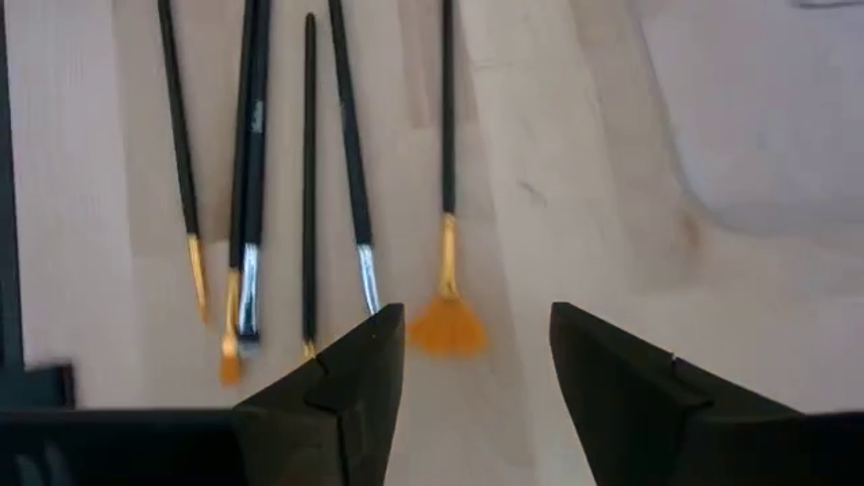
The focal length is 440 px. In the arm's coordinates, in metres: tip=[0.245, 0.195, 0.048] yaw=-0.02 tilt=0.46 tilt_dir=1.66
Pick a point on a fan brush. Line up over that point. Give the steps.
Fan brush: at (446, 321)
Spot straight below the gripper: (469, 310)
Error right in the picture ≈ -0.009 m
Error up in the picture ≈ -0.004 m
Picture right, in the arm's axes = (cos(yaw), sin(yaw)) = (cos(-0.02), sin(-0.02)) = (1.000, -0.020)
Picture up, in the arm's axes = (-sin(yaw), cos(yaw)) = (0.020, 1.000)
Move = error right · picture right + error up · picture up = -0.009 · (1.000, -0.020) + (-0.004) · (0.020, 1.000) = (-0.009, -0.004) m
Goal = tip + move = (0.245, 0.195) + (-0.009, -0.004) = (0.236, 0.191) m
Length of the move = √((-0.009)² + (-0.004)²) = 0.010 m
Lined up before moving (within 0.02 m)? 0.010 < 0.02, so yes
